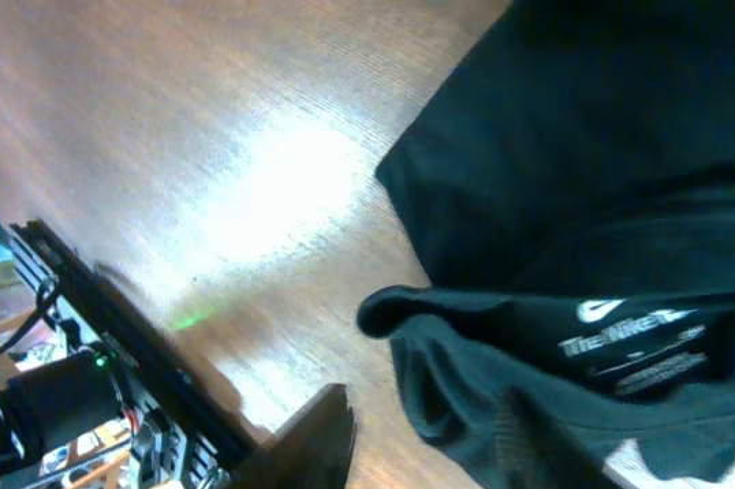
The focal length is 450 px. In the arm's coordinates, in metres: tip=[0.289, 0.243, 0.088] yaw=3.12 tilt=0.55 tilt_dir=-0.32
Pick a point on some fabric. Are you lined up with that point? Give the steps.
Fabric: pixel (619, 172)
Where the gripper would land: (537, 287)
Offset right in the image ~ 0.022 m
Offset up in the image ~ 0.042 m
Image right, in the arm's axes = (cos(yaw), sin(yaw)) = (cos(3.12), sin(3.12)) = (-1.000, 0.022)
Image up, in the arm's axes = (-sin(yaw), cos(yaw)) = (-0.022, -1.000)
Move = offset right * image right + offset up * image up = 0.022 * (-1.000, 0.022) + 0.042 * (-0.022, -1.000) = (-0.023, -0.042) m
Target = tip + move = (0.289, 0.243) + (-0.023, -0.042) = (0.266, 0.201) m
Length of the move = sqrt((-0.023)**2 + (-0.042)**2) = 0.048 m
Lined up (within 0.02 m)? 0.048 >= 0.02, so no
